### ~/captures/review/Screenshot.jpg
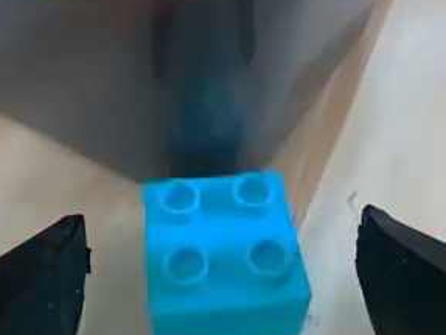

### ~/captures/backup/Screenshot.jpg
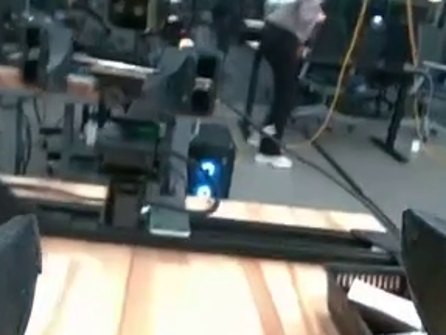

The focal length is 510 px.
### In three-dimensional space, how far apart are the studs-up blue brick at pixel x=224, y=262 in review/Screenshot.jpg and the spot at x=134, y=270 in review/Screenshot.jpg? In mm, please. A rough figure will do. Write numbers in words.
thirty millimetres

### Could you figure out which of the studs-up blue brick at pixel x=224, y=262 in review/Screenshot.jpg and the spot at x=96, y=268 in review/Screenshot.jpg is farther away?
the spot at x=96, y=268 in review/Screenshot.jpg

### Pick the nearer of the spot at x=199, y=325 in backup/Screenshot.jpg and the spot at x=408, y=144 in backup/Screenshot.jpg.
the spot at x=199, y=325 in backup/Screenshot.jpg

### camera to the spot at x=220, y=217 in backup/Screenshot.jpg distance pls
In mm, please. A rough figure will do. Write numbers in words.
seven hundred forty millimetres

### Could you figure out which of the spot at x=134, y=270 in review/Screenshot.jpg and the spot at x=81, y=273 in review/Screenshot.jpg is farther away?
the spot at x=134, y=270 in review/Screenshot.jpg

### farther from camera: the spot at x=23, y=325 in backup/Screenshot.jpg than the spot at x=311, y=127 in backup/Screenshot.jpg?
nope

